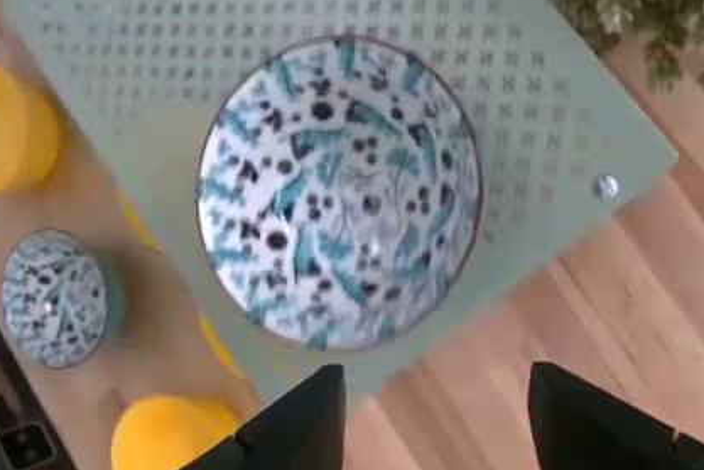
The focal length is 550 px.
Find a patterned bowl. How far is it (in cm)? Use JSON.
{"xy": [341, 191], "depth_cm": 25.3}
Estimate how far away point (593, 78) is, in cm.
22.8
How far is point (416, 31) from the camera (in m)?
0.252
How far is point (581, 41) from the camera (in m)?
0.229
